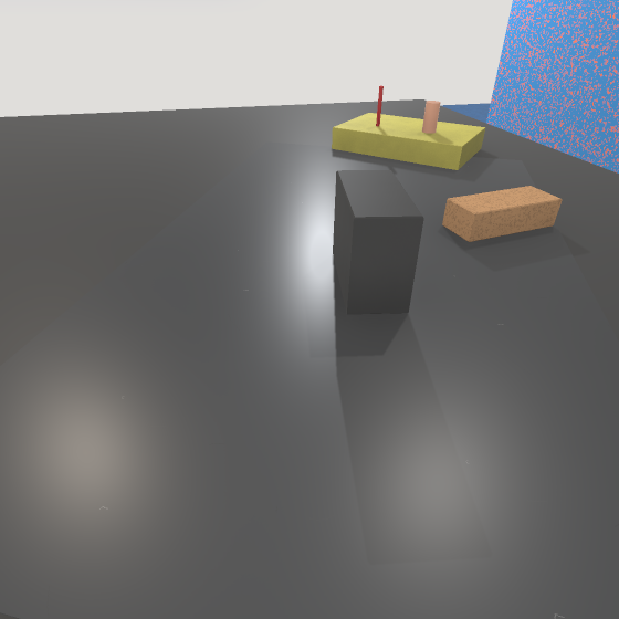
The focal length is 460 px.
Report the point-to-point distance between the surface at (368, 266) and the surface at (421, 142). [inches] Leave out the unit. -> 12.4
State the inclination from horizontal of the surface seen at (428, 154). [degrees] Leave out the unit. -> 90
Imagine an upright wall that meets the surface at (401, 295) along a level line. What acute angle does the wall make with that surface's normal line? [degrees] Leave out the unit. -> 90
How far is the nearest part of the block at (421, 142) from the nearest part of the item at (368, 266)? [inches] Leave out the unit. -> 8.9
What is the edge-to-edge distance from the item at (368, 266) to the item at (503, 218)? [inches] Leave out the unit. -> 2.8
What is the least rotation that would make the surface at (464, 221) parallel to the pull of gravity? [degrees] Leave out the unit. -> 0
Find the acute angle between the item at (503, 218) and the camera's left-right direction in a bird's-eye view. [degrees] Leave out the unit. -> 22
